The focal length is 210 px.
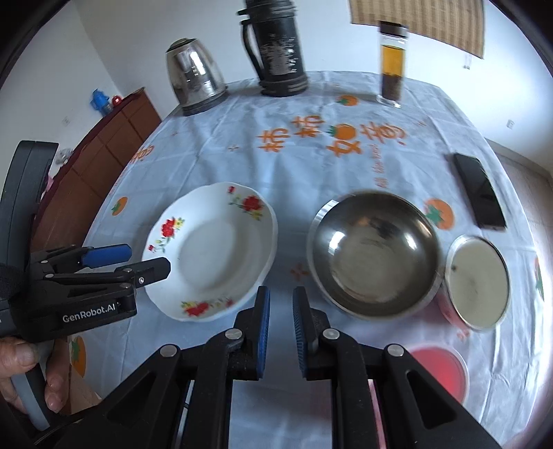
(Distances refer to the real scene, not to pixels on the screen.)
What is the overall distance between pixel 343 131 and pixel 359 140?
40mm

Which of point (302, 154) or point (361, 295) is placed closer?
point (361, 295)

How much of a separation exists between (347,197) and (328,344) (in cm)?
16.0

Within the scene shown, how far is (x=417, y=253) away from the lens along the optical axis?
17.4cm

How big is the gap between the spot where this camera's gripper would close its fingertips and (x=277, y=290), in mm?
103

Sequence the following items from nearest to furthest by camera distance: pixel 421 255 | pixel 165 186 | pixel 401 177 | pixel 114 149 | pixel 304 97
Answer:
pixel 421 255 → pixel 401 177 → pixel 165 186 → pixel 304 97 → pixel 114 149

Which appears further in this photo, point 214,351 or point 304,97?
point 304,97

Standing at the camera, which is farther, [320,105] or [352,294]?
[320,105]

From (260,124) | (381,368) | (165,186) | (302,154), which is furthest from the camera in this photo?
(260,124)

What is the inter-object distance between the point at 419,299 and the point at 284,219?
18.6 cm

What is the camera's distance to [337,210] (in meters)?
0.204

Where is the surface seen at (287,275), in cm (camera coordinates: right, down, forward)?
(1.0, 4.3, 23.7)

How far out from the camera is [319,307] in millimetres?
212

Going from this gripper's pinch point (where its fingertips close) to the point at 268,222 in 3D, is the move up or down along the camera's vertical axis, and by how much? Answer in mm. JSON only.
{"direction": "up", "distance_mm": 52}

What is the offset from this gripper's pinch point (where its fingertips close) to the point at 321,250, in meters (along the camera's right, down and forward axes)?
(0.039, -0.024, 0.067)

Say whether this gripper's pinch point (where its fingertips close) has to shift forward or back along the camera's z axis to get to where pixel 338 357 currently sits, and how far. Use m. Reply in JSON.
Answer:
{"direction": "back", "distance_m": 0.066}

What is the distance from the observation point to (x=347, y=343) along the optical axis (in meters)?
0.070

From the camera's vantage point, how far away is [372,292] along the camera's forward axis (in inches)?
7.27

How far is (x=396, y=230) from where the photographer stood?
7.58 inches

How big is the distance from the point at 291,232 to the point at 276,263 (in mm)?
44

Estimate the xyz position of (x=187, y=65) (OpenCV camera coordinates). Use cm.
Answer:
(-24.8, -46.5, 39.1)

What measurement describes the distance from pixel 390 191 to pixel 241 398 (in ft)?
1.052

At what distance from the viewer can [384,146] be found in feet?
1.018

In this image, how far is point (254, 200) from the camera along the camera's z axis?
0.245 meters

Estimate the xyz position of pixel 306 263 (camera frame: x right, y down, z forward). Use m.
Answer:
(0.031, 0.030, 0.239)

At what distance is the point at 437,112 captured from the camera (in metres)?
0.352

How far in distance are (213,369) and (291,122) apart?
43.3cm
